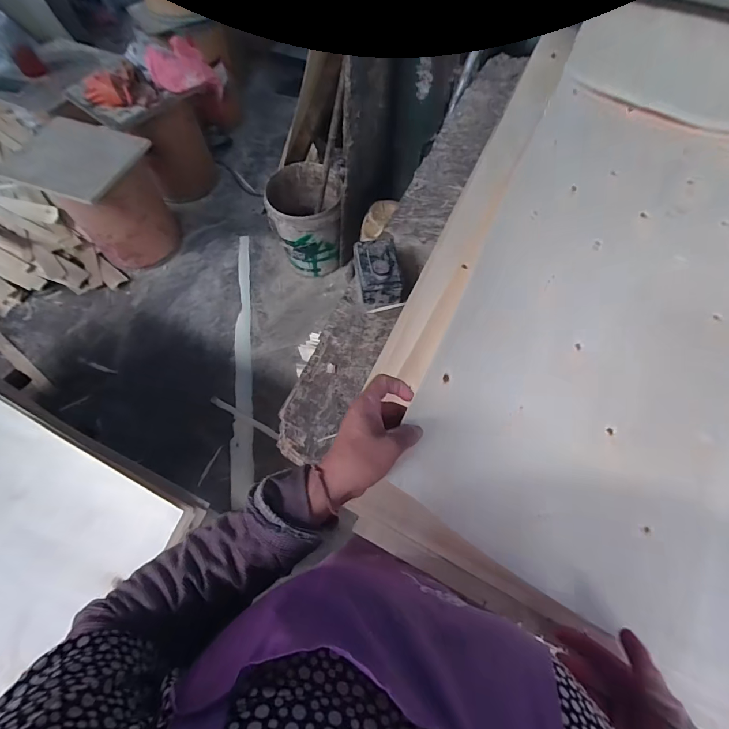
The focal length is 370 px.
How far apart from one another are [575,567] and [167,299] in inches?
68.22

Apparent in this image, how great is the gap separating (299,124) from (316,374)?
121.2 centimetres

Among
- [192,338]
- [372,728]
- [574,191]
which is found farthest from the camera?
[192,338]

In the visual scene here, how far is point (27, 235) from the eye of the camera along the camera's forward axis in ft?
5.640

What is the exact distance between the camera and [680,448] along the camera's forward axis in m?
0.521

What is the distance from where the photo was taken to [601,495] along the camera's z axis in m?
0.493

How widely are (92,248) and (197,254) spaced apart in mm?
487

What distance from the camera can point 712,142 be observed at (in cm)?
79.1

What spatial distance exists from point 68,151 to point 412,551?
1575mm

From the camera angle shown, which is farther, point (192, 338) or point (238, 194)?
point (238, 194)

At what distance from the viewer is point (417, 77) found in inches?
43.36

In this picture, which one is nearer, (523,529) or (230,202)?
(523,529)

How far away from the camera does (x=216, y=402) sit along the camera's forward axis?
1.445 meters

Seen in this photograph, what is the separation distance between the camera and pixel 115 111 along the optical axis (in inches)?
55.39

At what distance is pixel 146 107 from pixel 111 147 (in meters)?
0.276

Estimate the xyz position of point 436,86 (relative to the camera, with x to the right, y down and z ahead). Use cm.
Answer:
(21.0, -81.2, 109.4)

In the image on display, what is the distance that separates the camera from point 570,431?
1.681 ft

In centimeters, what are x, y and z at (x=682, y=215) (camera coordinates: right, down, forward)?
(60.7, -28.5, 71.5)

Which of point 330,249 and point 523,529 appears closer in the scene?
point 523,529

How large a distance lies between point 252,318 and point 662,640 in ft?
5.062

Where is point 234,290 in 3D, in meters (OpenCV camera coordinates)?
(-0.584, -0.333, 1.681)

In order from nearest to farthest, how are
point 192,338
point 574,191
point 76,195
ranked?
point 574,191
point 76,195
point 192,338

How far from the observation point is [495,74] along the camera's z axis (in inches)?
39.24
